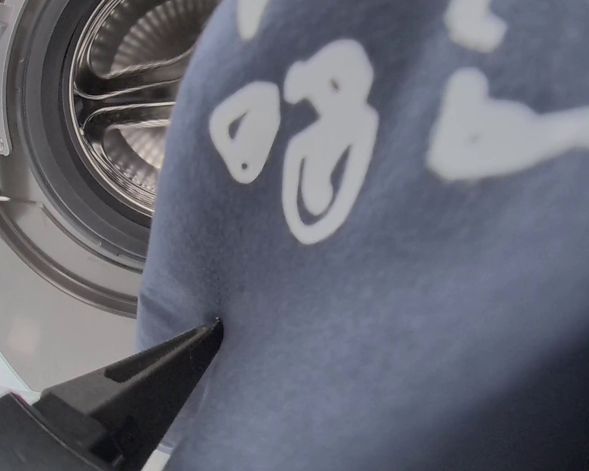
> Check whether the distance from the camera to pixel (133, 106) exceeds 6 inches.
Yes
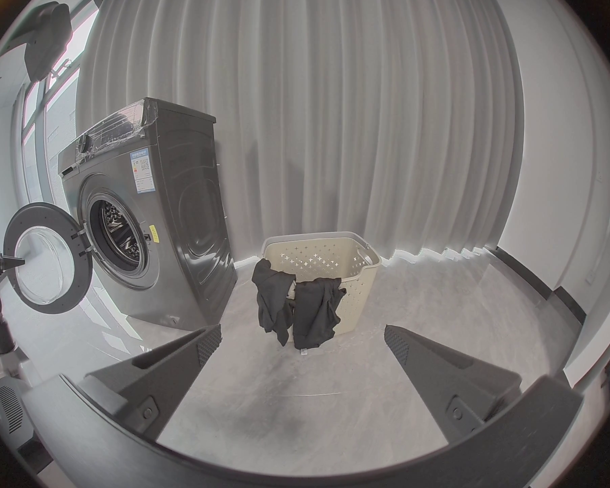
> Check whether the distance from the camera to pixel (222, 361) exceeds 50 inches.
No
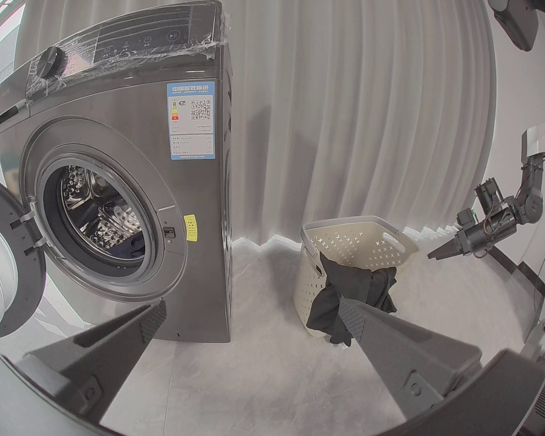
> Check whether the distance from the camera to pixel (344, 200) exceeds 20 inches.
Yes
